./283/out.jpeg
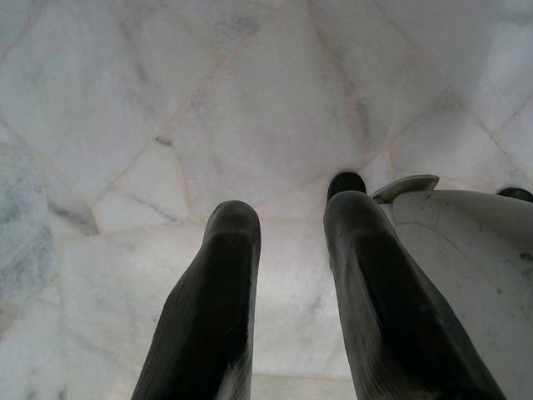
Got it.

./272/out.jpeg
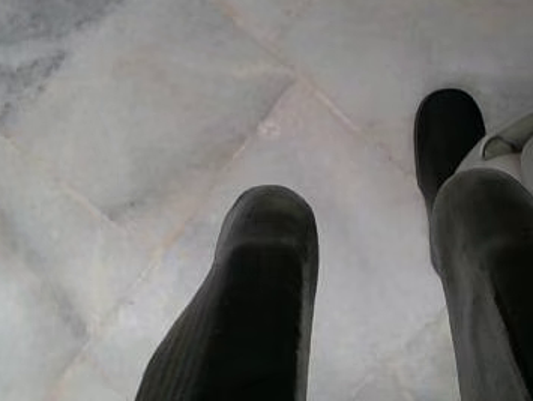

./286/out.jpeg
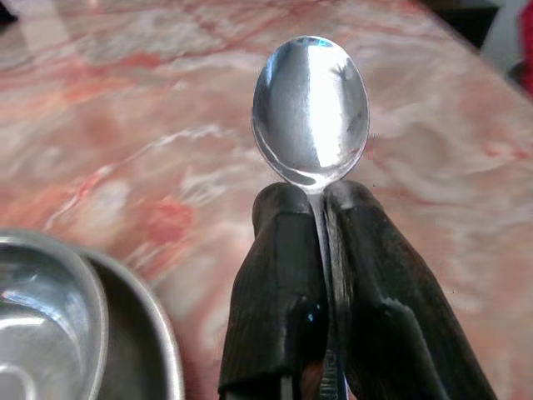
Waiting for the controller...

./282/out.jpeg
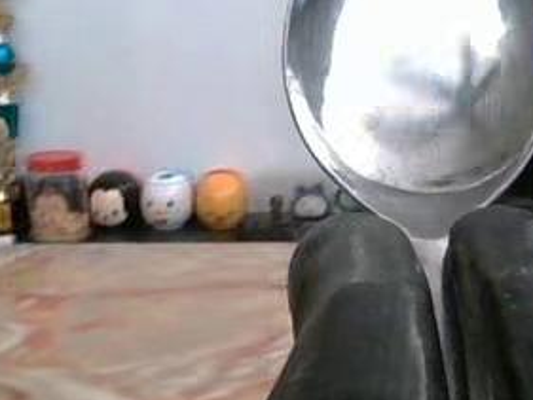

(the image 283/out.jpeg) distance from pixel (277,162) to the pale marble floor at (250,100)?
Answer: ~12.2 cm
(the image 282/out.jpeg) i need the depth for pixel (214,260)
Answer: ~85.4 cm
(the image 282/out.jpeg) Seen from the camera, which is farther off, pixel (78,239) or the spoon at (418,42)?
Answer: pixel (78,239)
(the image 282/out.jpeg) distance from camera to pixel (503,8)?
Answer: ~11.6 cm
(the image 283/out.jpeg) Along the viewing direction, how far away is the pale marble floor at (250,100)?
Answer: ~61.0 cm
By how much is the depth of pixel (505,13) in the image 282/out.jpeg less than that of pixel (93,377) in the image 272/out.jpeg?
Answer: 58.7 cm
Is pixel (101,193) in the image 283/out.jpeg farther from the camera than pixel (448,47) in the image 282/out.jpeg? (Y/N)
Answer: Y
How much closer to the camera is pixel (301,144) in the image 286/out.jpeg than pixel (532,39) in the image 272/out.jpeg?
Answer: 45.0 cm
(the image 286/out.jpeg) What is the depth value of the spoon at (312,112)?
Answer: ~11.6 cm
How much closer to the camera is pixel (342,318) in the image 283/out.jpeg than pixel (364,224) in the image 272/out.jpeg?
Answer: 53.9 cm
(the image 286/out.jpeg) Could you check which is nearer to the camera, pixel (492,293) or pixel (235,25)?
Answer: pixel (492,293)
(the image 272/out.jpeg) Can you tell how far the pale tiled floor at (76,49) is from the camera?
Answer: ~64.7 cm
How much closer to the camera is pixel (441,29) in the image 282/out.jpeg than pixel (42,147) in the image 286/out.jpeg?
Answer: 19.1 cm
